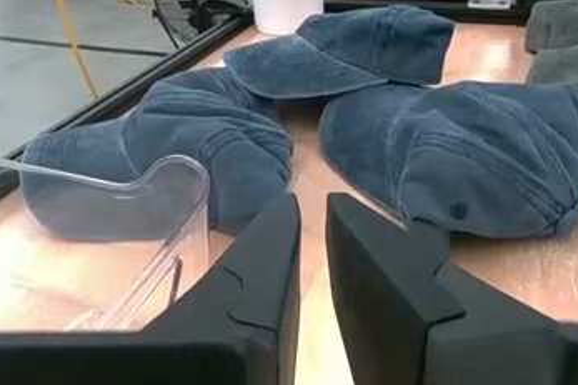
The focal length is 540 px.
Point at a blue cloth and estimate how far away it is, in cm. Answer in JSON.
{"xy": [355, 50], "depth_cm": 45.4}
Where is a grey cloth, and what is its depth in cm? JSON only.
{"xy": [477, 155], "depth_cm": 30.6}
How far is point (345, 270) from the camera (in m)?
0.087
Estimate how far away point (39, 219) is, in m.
0.372
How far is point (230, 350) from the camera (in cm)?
3.5
